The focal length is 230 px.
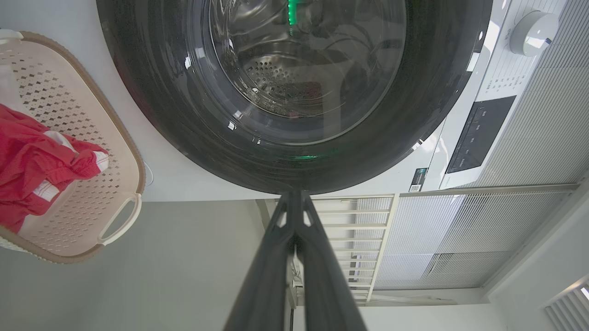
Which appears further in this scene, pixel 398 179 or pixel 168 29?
pixel 398 179

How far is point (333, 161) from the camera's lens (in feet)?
1.417

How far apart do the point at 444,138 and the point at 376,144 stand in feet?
0.373

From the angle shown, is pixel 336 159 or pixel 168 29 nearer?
pixel 168 29

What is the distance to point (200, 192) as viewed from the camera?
49.3 centimetres

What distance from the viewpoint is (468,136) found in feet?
1.225

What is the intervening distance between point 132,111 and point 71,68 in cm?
10.2

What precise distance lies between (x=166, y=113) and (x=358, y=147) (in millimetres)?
338

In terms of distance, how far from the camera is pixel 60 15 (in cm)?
31.7

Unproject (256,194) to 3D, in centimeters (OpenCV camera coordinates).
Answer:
(-8.5, 3.9, 48.0)

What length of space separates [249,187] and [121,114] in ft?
0.897

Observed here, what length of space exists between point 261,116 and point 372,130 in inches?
8.24

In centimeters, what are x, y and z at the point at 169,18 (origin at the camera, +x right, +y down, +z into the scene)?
(-17.9, -22.4, 30.4)

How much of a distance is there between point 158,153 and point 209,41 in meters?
0.239

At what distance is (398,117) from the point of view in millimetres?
363

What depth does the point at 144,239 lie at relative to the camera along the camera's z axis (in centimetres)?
67.1

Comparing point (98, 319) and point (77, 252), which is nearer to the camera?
point (77, 252)

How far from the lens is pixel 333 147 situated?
0.434 meters

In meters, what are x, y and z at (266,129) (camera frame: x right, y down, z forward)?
(-0.057, -0.093, 0.442)

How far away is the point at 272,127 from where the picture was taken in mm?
442

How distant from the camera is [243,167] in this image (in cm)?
43.7
